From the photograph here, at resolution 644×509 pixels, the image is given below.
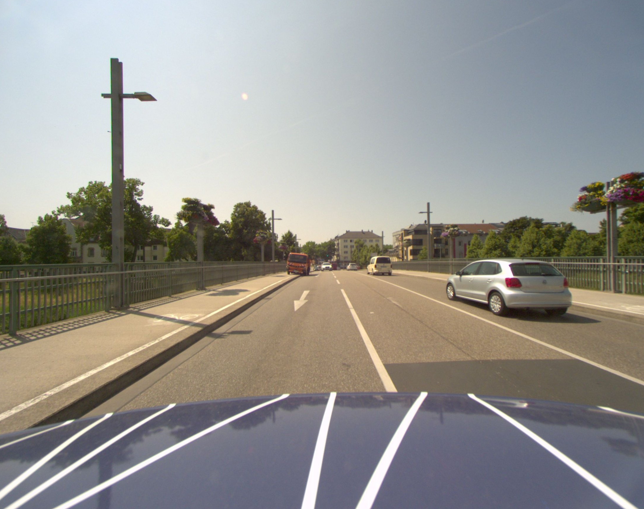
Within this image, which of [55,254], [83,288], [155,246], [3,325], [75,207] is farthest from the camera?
[155,246]

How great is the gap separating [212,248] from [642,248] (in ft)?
252

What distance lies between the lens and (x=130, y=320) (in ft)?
23.2

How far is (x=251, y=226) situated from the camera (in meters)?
58.2

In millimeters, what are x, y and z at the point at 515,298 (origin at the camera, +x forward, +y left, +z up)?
(5771, -4330, -992)

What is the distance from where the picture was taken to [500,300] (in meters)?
6.23

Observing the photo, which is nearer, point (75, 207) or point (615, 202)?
point (615, 202)

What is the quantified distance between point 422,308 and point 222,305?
6467mm

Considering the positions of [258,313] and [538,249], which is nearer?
[258,313]

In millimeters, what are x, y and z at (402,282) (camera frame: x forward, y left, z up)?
(16827, -5170, -1813)

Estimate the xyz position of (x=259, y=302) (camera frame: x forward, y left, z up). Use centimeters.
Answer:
(1030, 236, -183)

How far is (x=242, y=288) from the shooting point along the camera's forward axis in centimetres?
1442

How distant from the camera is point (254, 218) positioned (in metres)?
62.0

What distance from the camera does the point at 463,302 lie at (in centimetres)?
809

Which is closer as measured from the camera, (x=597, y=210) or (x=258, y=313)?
(x=258, y=313)

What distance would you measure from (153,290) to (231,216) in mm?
53213

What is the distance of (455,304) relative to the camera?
354 inches

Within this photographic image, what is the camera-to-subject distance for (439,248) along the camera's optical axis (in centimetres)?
7030

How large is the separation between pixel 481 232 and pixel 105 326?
79539 millimetres

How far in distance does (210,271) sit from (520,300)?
12.7m

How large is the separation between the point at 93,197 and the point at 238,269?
43.5m

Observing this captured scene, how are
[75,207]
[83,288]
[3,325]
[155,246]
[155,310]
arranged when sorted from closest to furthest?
[3,325] → [83,288] → [155,310] → [75,207] → [155,246]

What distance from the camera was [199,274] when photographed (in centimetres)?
1252
